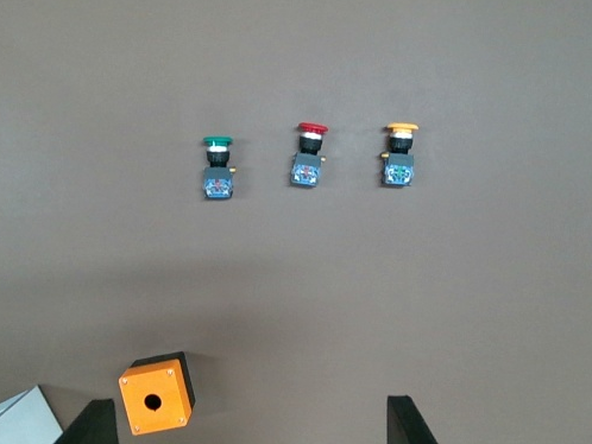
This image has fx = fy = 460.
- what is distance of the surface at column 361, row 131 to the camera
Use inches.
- Looks like 23.6 in.
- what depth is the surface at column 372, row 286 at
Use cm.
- 61.7 cm.
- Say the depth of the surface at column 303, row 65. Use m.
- 0.591 m.
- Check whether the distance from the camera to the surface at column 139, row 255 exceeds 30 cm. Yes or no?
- Yes
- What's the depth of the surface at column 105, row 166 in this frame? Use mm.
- Close to 595 mm.
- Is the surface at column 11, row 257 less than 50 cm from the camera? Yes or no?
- No
